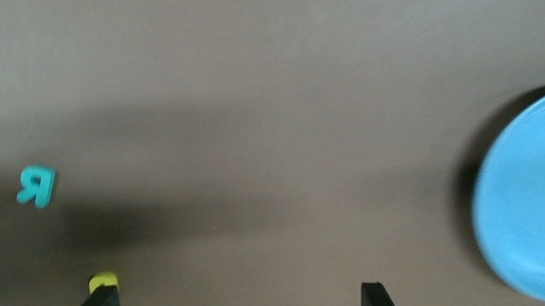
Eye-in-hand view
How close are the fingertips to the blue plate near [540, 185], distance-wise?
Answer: From the fingertips, the distance to the blue plate comes to 31.0 centimetres.
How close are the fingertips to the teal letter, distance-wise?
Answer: From the fingertips, the distance to the teal letter comes to 27.2 centimetres.
